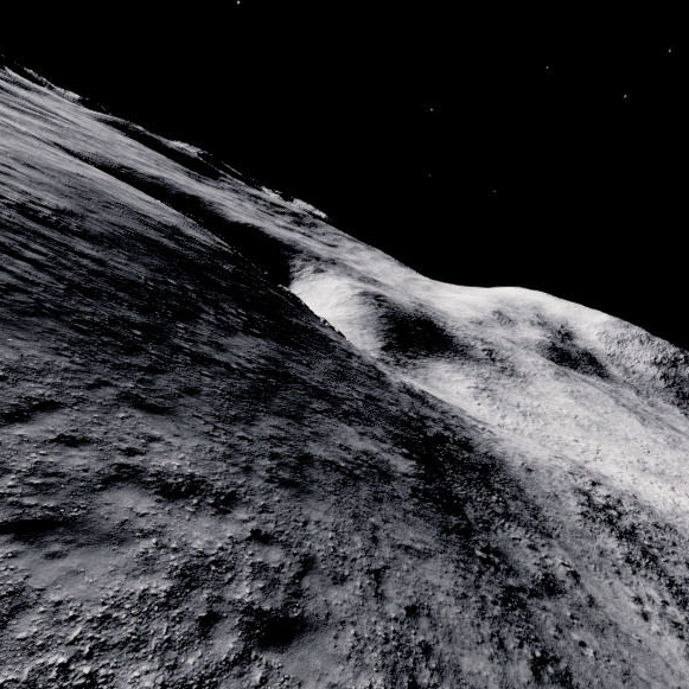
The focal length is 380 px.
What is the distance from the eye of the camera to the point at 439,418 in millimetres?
29732

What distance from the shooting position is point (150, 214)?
25.8 meters

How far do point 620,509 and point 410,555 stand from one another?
31623 mm

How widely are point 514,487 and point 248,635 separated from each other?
23.4m

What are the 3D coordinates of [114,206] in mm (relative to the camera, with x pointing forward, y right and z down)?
(22497, -13745, -8230)

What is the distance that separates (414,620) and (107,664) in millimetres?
6637

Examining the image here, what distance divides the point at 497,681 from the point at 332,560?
15.1ft

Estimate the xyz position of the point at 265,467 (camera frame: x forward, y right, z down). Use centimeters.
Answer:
(1051, -216, 337)

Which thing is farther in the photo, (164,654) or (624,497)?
(624,497)

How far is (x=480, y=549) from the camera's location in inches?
588

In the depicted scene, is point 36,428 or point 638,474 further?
point 638,474

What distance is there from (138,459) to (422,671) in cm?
711

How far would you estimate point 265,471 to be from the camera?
10368mm

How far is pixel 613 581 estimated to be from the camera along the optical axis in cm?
2053

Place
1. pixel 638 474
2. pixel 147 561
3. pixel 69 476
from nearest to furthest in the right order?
pixel 147 561, pixel 69 476, pixel 638 474

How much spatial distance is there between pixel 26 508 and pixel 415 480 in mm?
14080

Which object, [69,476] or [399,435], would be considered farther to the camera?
[399,435]

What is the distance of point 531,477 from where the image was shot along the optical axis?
29291 mm

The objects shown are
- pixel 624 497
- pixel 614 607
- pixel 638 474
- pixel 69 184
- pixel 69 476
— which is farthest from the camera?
pixel 638 474

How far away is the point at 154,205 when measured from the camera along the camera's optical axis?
29413 mm

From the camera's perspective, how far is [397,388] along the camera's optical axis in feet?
99.1

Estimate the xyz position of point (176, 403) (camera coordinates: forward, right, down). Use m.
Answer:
(10.43, -4.58, 1.61)

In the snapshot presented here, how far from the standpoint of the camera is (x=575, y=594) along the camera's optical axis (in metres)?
16.6
